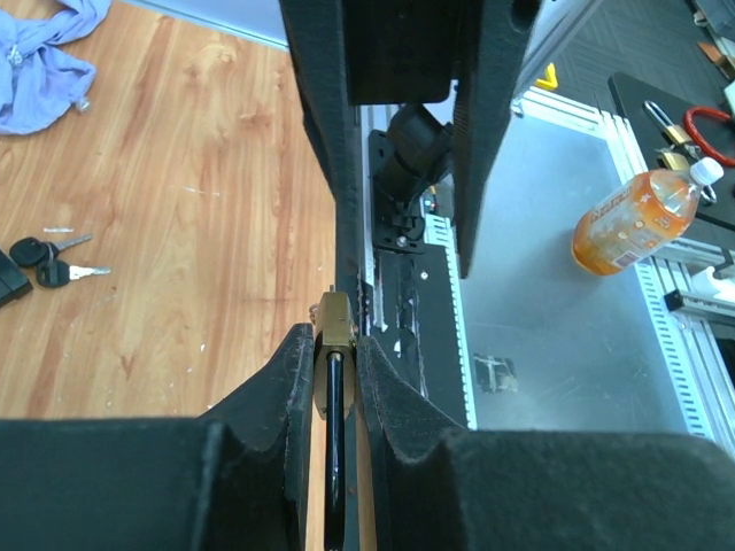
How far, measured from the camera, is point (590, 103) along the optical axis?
104.0 centimetres

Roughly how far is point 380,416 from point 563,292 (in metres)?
0.692

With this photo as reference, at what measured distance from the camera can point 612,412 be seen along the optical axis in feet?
2.123

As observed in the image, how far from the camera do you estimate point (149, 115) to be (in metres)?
0.586

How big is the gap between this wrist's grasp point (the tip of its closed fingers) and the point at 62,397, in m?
0.375

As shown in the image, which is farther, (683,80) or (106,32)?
(683,80)

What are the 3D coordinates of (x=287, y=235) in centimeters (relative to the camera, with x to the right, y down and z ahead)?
(-9.5, -4.7, 58.1)

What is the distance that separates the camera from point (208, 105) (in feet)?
2.067

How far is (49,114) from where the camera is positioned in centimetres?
51.9

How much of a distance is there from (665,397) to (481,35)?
710 mm

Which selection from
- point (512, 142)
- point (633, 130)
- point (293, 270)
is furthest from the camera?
point (633, 130)

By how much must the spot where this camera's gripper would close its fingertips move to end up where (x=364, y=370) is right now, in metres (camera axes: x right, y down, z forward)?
(0.009, 0.001, -0.039)

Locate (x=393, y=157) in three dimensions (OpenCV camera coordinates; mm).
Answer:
(32, -149, 633)

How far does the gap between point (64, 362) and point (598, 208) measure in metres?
0.701

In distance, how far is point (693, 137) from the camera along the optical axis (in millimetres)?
1142

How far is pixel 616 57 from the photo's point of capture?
10.632 ft

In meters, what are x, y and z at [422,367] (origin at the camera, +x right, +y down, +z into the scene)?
(0.061, 0.105, 0.566)

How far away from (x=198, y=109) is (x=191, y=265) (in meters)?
0.228

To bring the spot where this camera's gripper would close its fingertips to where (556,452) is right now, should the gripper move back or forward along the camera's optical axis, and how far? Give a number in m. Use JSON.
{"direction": "back", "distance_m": 0.115}

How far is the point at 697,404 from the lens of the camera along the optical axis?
717 millimetres

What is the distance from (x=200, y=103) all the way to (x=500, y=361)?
1.632 ft

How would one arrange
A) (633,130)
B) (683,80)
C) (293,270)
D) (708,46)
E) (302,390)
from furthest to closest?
(708,46)
(683,80)
(633,130)
(293,270)
(302,390)

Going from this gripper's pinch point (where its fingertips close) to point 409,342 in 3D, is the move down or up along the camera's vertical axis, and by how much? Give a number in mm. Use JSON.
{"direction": "down", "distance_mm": 57}

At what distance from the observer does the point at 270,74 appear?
70.3cm

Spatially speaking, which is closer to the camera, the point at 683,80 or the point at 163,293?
the point at 163,293

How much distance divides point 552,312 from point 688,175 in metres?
0.243
